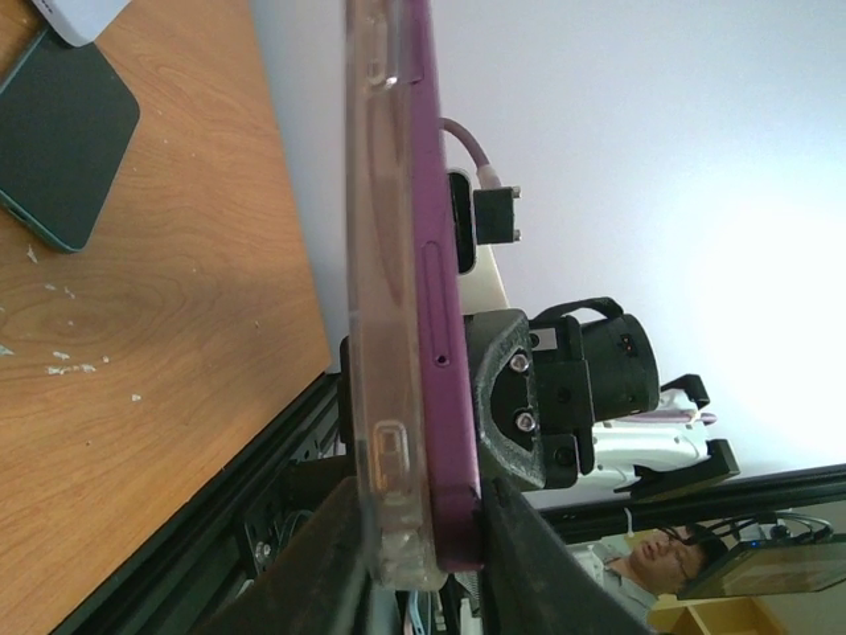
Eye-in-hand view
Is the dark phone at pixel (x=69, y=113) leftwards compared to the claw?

yes

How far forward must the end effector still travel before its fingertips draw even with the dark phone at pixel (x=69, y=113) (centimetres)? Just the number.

23.7

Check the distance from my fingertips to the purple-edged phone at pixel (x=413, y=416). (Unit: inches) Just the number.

0.9

